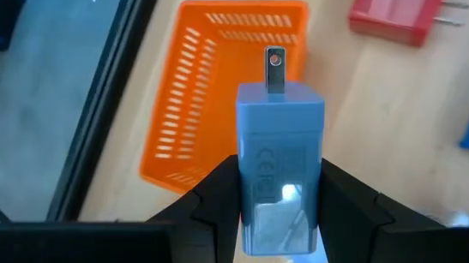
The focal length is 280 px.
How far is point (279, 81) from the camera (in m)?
0.103
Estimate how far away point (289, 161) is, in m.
0.086
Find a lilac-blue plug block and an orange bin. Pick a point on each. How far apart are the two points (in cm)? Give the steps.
Lilac-blue plug block: pixel (279, 164), depth: about 8.6 cm
Orange bin: pixel (221, 92), depth: about 27.0 cm
Difference in the image plane: about 5.5 cm
Depth difference = 27.0 - 8.6 = 18.4 cm
Total distance = sqrt(difference in the image plane^2 + depth difference^2) = sqrt(5.5^2 + 18.4^2) = 19.2 cm
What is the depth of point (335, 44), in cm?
23.2
